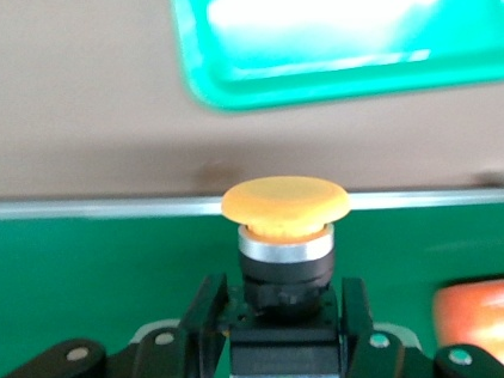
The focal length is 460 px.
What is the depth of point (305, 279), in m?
0.134
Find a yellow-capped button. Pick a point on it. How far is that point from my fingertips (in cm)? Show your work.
Where the fingertips would meet: pixel (286, 304), depth ≈ 16.4 cm
Yellow-capped button: pixel (283, 208), depth ≈ 13.7 cm
Ahead = object depth - fingertip depth = 13.7 - 16.4 = -2.7 cm
Right of the fingertips ≈ 0.1 cm
Down from the fingertips ≈ -3.8 cm
Distance = √(ahead² + right² + down²) = √((-2.7)² + 0.1² + (-3.8)²) = 4.7 cm
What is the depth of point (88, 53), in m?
0.305
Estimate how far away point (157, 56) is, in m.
0.310
